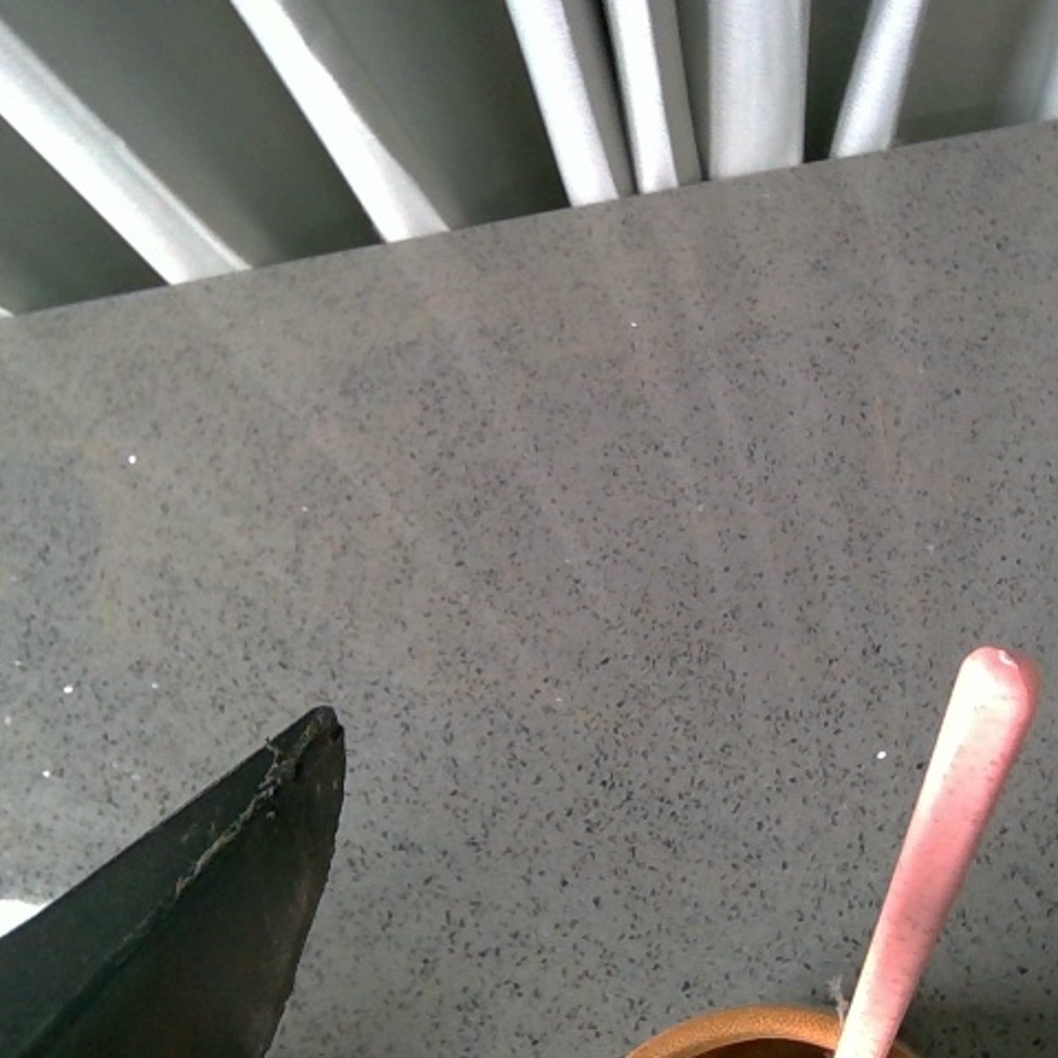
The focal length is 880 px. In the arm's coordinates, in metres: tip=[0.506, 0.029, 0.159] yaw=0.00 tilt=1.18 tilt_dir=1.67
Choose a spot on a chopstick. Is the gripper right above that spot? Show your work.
Chopstick: pixel (935, 849)
Spot straight below the gripper: (808, 1007)
Offset right in the picture ≈ 0.023 m
Offset up in the picture ≈ -0.013 m (measured parallel to the ground, though from here the point appears above the landing spot)
Picture right, in the arm's axes = (cos(yaw), sin(yaw)) = (cos(0.00), sin(0.00)) = (1.000, 0.000)
Picture up, in the arm's axes = (-sin(yaw), cos(yaw)) = (0.000, 1.000)
Move = offset right · picture right + offset up · picture up = 0.023 · (1.000, 0.000) + (-0.013) · (0.000, 1.000) = (0.023, -0.013) m
Goal = tip + move = (0.506, 0.029) + (0.023, -0.013) = (0.529, 0.016) m
Length of the move = √(0.023² + (-0.013)²) = 0.026 m
Lined up (within 0.02 m)? 0.026 ≥ 0.02, so no
